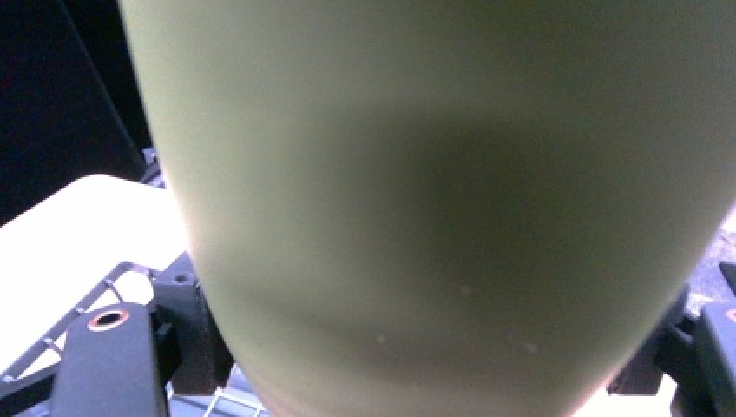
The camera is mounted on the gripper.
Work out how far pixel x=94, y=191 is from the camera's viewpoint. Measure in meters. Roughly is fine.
Depth: 0.45 m.
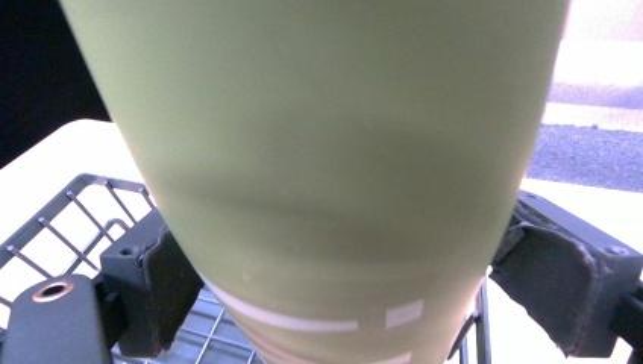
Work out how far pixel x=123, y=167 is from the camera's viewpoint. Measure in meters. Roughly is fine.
Depth: 0.37 m.
